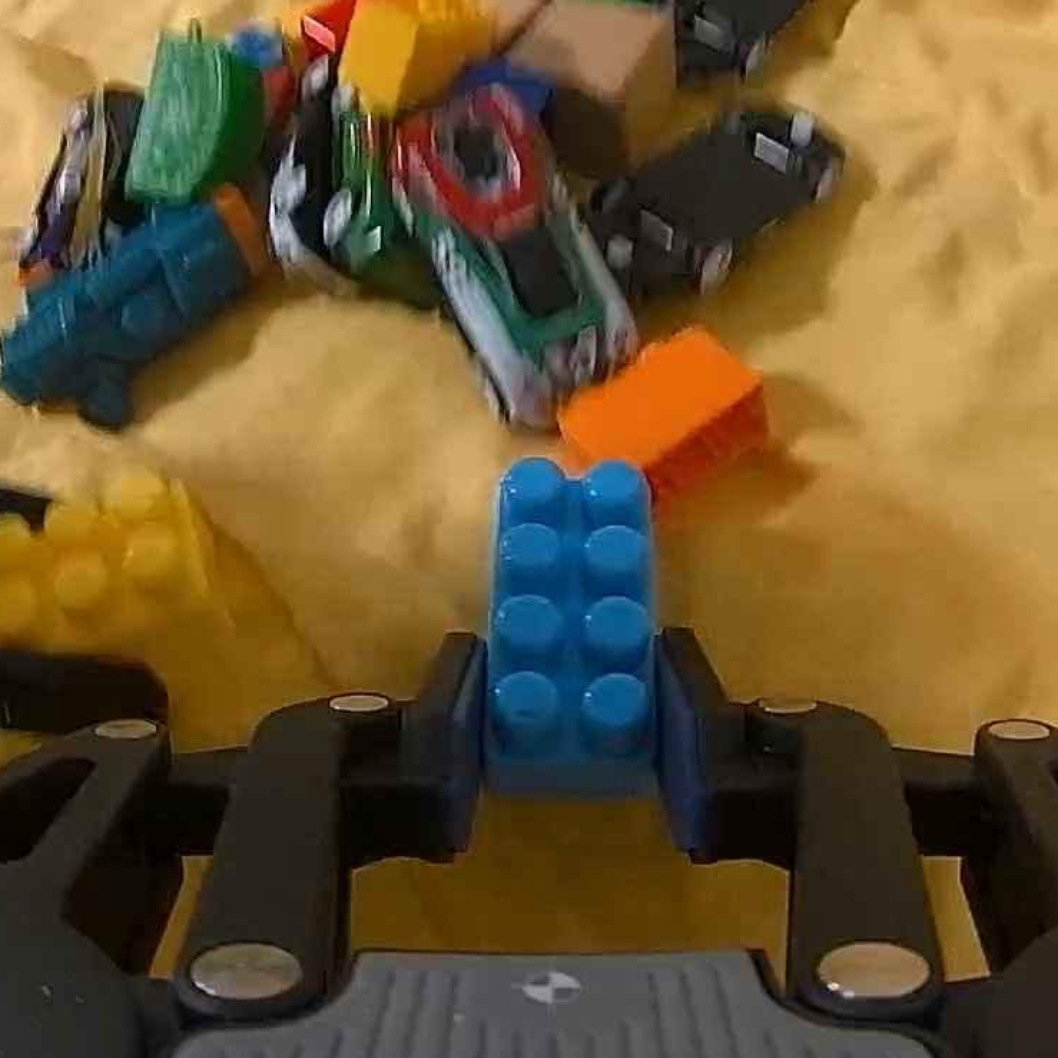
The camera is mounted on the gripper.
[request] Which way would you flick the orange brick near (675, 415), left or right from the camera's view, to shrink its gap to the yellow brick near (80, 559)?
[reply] Left
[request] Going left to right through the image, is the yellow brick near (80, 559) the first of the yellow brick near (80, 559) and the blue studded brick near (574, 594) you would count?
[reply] Yes
